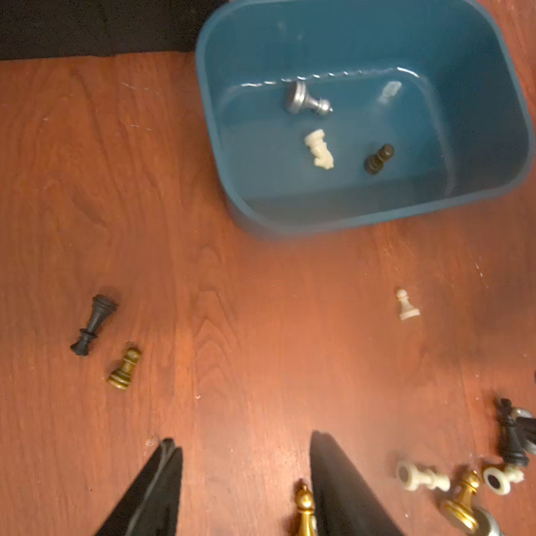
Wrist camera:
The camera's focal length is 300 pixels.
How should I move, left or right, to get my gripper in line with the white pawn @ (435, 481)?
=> right
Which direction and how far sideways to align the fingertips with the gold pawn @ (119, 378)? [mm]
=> left: 93 mm
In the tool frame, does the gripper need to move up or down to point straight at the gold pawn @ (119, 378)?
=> down
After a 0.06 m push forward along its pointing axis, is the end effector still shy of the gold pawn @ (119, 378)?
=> yes
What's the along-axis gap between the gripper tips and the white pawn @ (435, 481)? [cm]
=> 8.2 cm
